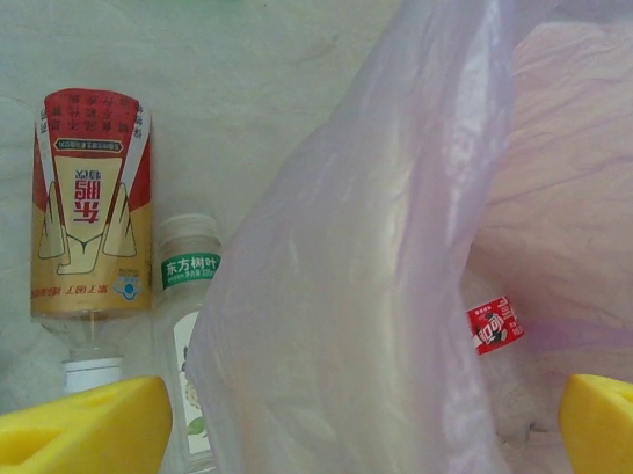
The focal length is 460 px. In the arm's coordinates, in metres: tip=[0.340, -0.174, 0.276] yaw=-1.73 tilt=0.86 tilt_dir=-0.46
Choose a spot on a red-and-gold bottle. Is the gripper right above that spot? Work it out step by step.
Red-and-gold bottle: pixel (89, 223)
Where the gripper would land: (243, 399)
Gap right in the image: about -0.102 m
Gap up in the image: about 0.096 m
Image right, in the arm's axes = (cos(yaw), sin(yaw)) = (cos(-1.73), sin(-1.73)) = (-0.159, -0.987)
Image up, in the arm's axes = (-sin(yaw), cos(yaw)) = (0.987, -0.159)
Move = gap right * image right + gap up * image up = -0.102 * (-0.159, -0.987) + 0.096 * (0.987, -0.159) = (0.111, 0.085) m
New position = tip + move = (0.340, -0.174) + (0.111, 0.085) = (0.451, -0.089) m
Distance to move = sqrt(0.111^2 + 0.085^2) = 0.140 m
Lined up (within 0.02 m)? 0.140 >= 0.02, so no
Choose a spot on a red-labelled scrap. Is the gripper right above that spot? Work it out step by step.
Red-labelled scrap: pixel (494, 327)
Where the gripper would land: (243, 399)
Gap right in the image: about 0.166 m
Gap up in the image: about 0.049 m
Image right, in the arm's axes = (cos(yaw), sin(yaw)) = (cos(-1.73), sin(-1.73)) = (-0.159, -0.987)
Image up, in the arm's axes = (-sin(yaw), cos(yaw)) = (0.987, -0.159)
Move = gap right * image right + gap up * image up = 0.166 * (-0.159, -0.987) + 0.049 * (0.987, -0.159) = (0.022, -0.172) m
New position = tip + move = (0.340, -0.174) + (0.022, -0.172) = (0.362, -0.346) m
Distance to move = sqrt(0.022^2 + (-0.172)^2) = 0.173 m
Lined up (within 0.02 m)? 0.173 >= 0.02, so no
